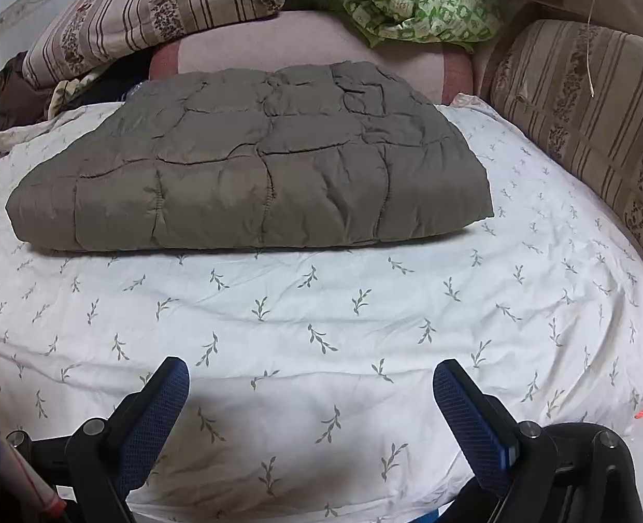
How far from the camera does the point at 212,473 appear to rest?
6.27 inches

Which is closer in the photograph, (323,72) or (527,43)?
(323,72)

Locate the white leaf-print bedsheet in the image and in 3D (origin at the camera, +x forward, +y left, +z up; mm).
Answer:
(316, 327), at (225, 4, -48)

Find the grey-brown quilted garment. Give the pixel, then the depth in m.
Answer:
(248, 172), 0.250 m

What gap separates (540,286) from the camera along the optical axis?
0.25 meters

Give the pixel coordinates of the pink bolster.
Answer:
(295, 47)

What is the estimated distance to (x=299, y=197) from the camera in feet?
0.83

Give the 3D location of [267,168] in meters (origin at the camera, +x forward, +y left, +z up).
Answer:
(0.253, 0.045, 0.077)

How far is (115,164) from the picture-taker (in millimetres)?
246

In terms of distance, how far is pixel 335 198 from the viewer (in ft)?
0.85

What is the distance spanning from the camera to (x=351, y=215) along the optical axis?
10.31 inches

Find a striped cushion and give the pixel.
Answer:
(627,136)

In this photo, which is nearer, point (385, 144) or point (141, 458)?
point (141, 458)

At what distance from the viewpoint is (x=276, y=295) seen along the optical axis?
25.5 centimetres

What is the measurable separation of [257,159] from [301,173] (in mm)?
40

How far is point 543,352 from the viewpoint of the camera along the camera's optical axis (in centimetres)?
20.7

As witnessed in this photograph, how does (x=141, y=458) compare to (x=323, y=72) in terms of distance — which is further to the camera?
(x=323, y=72)

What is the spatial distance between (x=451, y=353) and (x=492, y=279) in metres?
0.10

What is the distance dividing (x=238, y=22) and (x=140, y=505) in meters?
0.87

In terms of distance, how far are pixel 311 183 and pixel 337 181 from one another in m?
0.02

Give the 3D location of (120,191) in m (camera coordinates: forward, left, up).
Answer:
(0.238, 0.177, 0.064)
